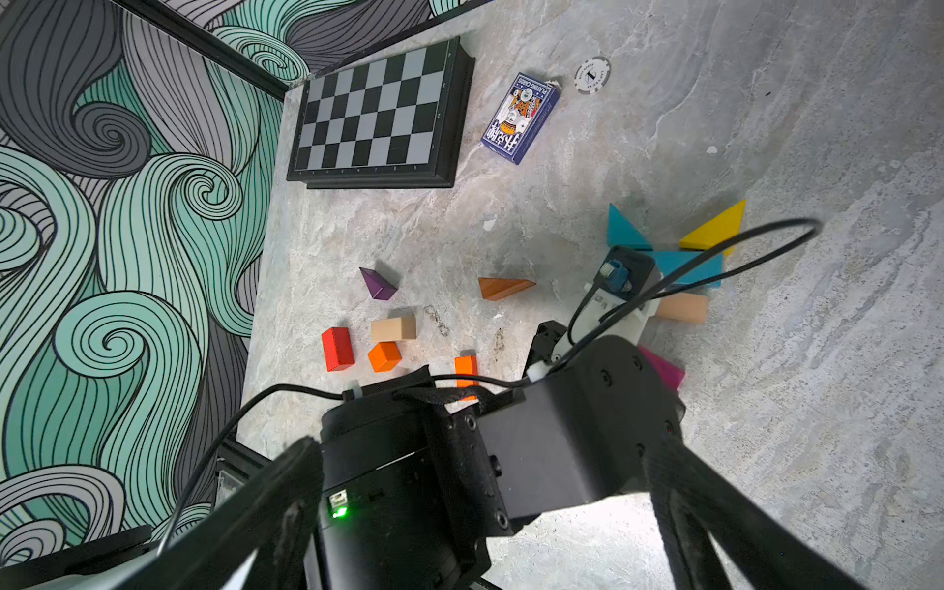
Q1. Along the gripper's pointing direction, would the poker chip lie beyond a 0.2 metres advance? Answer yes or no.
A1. Yes.

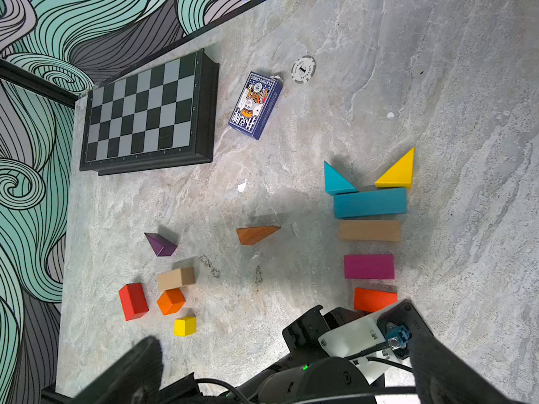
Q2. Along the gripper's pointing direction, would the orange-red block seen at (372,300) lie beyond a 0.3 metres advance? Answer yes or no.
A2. No.

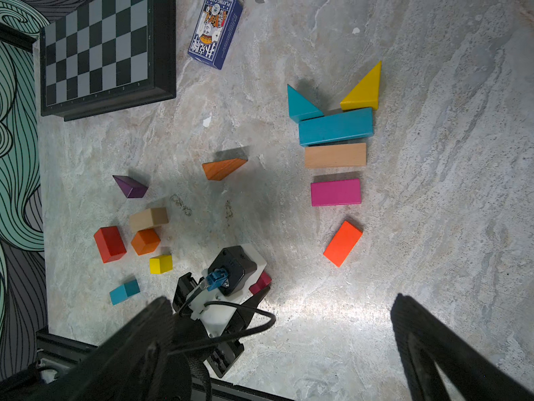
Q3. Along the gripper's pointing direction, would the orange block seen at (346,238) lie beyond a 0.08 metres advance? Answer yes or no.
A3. Yes.

